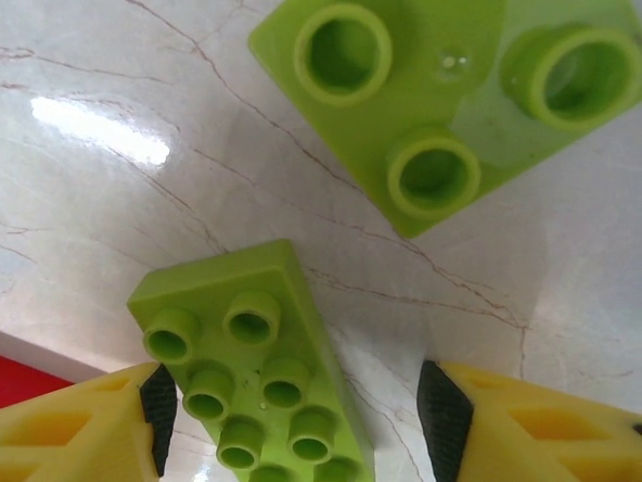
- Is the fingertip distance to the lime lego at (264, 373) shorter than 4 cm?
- yes
